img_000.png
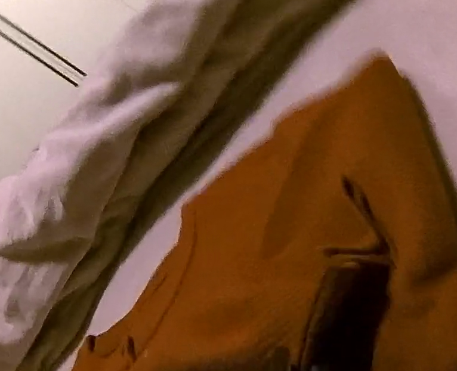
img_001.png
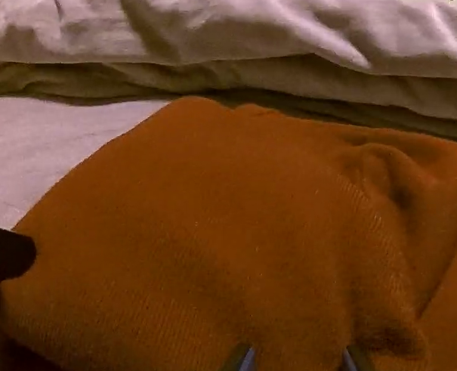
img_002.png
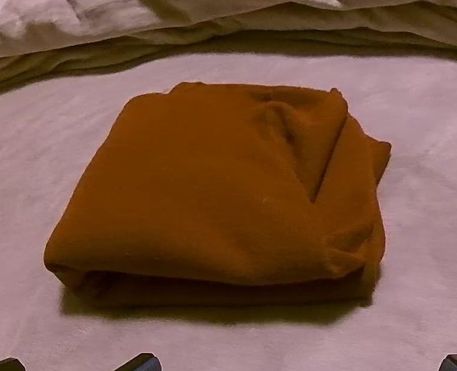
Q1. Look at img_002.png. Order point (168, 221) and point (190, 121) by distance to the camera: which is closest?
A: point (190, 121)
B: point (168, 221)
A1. B

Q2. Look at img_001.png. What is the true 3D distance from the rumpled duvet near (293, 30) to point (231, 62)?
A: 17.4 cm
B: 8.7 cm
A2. B

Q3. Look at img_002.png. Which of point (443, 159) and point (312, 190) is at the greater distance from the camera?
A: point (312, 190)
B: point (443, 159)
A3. B

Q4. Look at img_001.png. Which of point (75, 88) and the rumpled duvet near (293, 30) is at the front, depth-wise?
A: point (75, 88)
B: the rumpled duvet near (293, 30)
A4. B

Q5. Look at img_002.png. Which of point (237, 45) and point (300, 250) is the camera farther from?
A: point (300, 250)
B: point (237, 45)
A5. B

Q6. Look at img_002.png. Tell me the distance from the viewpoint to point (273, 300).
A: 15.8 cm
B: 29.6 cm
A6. B

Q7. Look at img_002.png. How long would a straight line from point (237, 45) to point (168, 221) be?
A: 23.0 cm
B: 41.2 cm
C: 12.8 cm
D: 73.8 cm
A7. B

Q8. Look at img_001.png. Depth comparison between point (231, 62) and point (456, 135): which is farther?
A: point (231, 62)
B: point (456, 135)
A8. A

